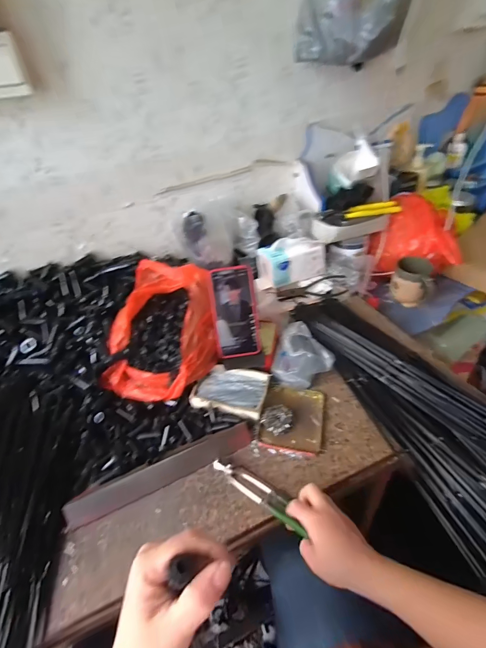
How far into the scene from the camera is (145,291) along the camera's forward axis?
2.201 feet

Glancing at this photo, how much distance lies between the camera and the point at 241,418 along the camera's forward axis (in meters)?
0.56

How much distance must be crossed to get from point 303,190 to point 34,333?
2.478 feet

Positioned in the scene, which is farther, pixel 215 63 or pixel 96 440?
pixel 215 63

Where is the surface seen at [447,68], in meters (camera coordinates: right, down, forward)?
(0.599, -0.752, 0.956)

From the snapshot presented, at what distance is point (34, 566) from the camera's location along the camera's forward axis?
0.43m

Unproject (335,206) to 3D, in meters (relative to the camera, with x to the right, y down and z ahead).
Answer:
(0.242, -0.310, 0.862)

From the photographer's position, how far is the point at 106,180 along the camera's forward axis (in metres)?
0.73

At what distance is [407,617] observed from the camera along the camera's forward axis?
1.126ft

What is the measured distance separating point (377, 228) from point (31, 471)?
89.1 cm

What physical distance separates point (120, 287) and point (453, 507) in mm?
742

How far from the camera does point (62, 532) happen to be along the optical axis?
18.12 inches

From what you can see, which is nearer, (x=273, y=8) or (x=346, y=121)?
(x=273, y=8)

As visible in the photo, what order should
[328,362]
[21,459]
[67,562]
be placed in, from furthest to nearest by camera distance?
1. [328,362]
2. [21,459]
3. [67,562]

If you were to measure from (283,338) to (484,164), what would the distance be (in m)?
0.94

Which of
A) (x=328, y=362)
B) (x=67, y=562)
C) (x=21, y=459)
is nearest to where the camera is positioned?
(x=67, y=562)

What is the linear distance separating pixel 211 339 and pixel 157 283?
17.4cm

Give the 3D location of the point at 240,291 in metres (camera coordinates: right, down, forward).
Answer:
(-0.005, -0.060, 0.592)

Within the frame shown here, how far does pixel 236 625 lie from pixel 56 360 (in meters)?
0.90

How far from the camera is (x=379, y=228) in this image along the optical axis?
0.86 m

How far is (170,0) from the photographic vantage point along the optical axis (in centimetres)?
57.7

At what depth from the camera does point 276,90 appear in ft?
2.52

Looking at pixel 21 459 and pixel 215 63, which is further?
pixel 215 63
